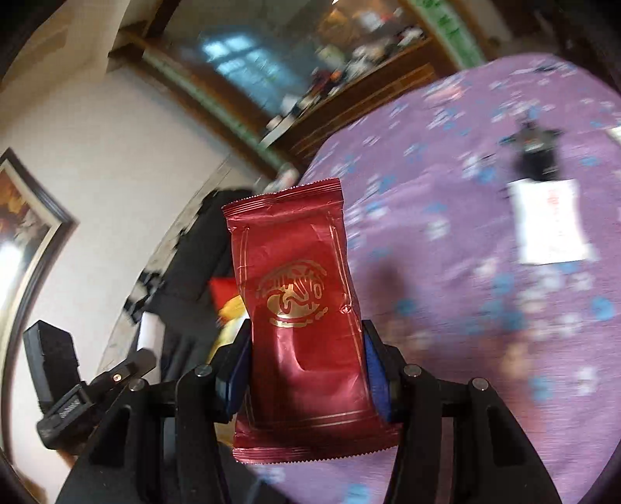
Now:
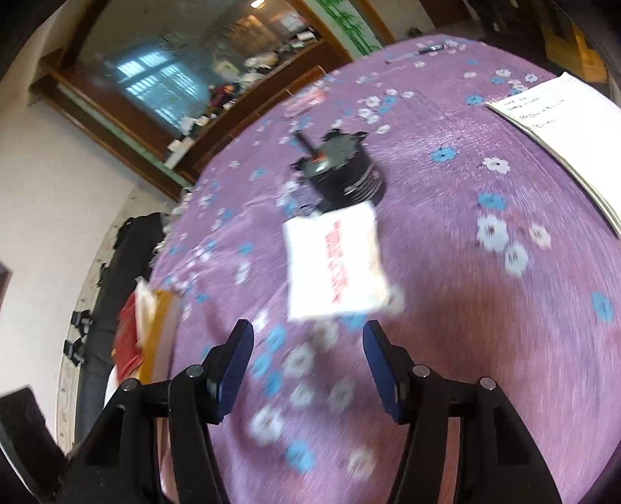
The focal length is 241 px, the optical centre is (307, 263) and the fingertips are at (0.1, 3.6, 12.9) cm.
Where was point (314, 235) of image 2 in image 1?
[539, 197]
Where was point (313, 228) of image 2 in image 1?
[537, 191]
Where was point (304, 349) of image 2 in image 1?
[538, 291]
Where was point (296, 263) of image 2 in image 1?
[528, 216]
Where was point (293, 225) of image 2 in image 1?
[521, 186]
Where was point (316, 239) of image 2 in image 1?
[540, 199]
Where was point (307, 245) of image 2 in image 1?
[535, 203]
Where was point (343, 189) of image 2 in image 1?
[542, 169]
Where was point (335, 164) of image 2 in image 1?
[546, 147]
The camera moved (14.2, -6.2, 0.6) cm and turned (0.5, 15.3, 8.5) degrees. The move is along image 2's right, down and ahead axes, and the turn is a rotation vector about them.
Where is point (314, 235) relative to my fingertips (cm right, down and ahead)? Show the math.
Same point in image 1: (539, 197)
Lens distortion: too large to triangulate
Depth by eye: about 17.5 cm
Right of the camera = (x - centre x) * depth / focal length = (314 - 307) * 17.5 / 241 = 0.5 cm
Down from the camera = (y - centre y) * depth / focal length = (235 - 263) * 17.5 / 241 = -2.0 cm
Offset = (right, down, depth) - fingertips = (0.5, -2.0, 17.5) - (0.1, 3.6, 12.9) = (0.4, -5.6, 4.6) cm
Is that point where the fingertips would close? no
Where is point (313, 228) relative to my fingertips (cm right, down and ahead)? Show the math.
Same point in image 1: (537, 191)
Lens distortion: too large to triangulate
Depth by eye: about 17.7 cm
Right of the camera = (x - centre x) * depth / focal length = (313 - 307) * 17.7 / 241 = 0.4 cm
Down from the camera = (y - centre y) * depth / focal length = (228 - 263) * 17.7 / 241 = -2.6 cm
Offset = (right, down, depth) - fingertips = (0.4, -2.6, 17.7) - (0.1, 3.6, 12.9) = (0.3, -6.2, 4.8) cm
Is that point where the fingertips would close? no
